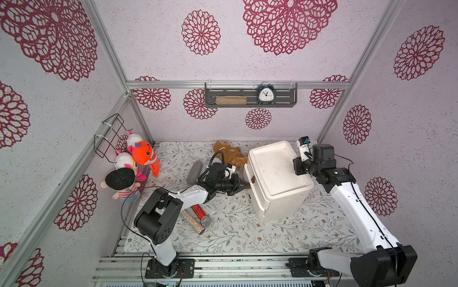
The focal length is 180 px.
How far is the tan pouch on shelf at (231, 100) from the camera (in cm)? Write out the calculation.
Opposite edges: (215, 100), (247, 100)
True span ≈ 16.6 cm
Apparent span = 247 - 215 = 32 px
Distance = focal length * true span / apparent span = 180 * 16.6 / 32 = 93.4 cm
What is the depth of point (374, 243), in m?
0.406
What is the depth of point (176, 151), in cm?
118.9
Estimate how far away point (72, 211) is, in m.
0.644
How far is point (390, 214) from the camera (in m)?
0.751
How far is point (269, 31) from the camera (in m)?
0.781
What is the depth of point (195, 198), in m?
0.615
